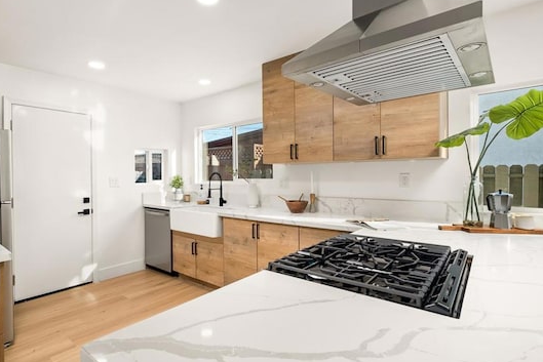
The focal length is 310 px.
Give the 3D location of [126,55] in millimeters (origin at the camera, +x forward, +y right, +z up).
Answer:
(2784, -1346, 1162)

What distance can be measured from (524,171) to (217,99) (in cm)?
326

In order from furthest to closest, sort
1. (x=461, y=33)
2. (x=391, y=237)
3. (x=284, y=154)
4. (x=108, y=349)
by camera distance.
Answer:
(x=284, y=154)
(x=391, y=237)
(x=461, y=33)
(x=108, y=349)

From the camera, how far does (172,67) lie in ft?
10.1

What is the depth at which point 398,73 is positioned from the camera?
136 cm

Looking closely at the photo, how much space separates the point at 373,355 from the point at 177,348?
0.38 m

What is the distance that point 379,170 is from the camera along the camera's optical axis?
2.87m

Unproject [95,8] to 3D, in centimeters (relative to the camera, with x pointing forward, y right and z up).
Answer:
(199, -118, 116)

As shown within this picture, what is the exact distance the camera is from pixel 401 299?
87cm

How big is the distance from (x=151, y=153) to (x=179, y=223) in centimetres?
134

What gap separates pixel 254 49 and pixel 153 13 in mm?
932

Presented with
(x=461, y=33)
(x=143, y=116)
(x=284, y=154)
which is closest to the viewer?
(x=461, y=33)

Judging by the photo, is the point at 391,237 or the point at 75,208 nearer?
the point at 391,237

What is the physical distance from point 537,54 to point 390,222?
1.46m

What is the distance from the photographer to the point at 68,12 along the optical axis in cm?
203

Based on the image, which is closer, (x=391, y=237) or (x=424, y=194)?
(x=391, y=237)

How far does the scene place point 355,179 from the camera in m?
3.00

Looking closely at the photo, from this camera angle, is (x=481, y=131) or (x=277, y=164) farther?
(x=277, y=164)

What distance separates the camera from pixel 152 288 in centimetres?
344

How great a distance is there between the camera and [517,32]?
7.34 feet

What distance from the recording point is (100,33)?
7.65 feet

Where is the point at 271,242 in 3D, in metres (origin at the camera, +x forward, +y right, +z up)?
(2.80, -0.01, -0.55)

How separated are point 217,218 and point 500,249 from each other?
2.32 metres
